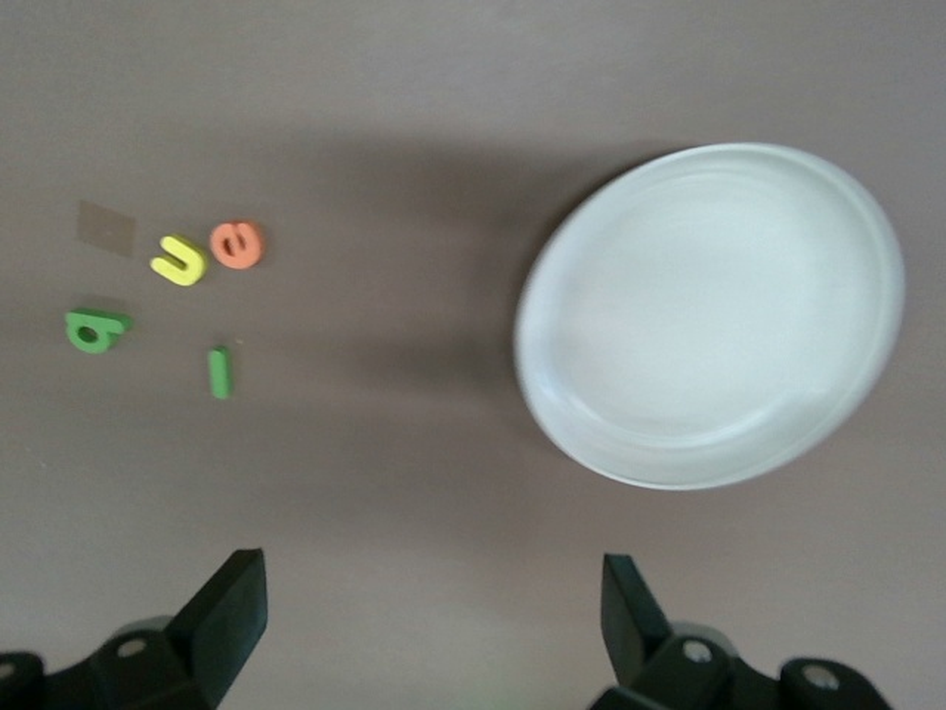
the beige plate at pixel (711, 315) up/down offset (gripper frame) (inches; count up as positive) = 2.5
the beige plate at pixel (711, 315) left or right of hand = right
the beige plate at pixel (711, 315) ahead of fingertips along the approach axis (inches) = 6.4
